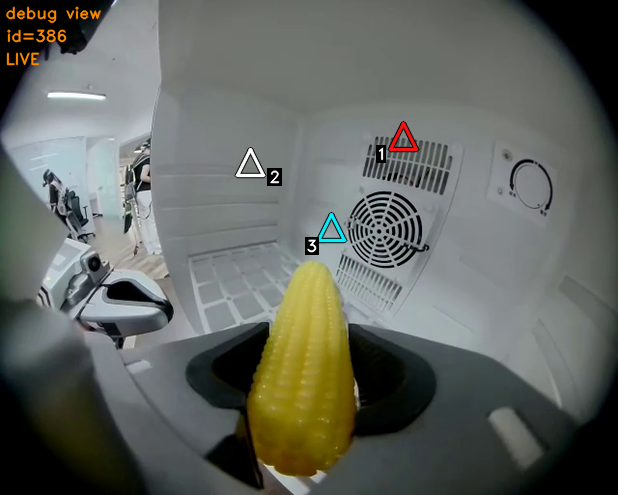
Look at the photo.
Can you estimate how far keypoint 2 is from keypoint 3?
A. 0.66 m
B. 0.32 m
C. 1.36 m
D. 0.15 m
D
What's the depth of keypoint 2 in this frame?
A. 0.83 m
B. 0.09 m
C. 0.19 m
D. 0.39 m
C
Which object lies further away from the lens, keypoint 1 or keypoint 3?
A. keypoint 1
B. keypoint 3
B
